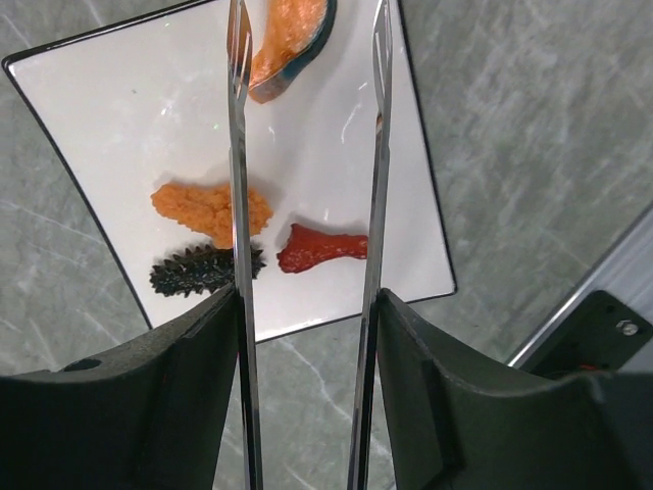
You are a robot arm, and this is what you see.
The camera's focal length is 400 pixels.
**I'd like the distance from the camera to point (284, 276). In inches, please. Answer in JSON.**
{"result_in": 10.9}

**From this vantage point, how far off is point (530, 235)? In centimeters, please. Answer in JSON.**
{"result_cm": 29.7}

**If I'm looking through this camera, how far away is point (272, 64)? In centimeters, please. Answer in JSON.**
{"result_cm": 22.4}

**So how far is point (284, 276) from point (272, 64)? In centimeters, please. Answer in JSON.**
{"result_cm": 13.4}

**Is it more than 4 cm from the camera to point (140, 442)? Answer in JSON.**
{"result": true}

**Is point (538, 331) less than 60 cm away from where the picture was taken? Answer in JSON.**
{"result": true}

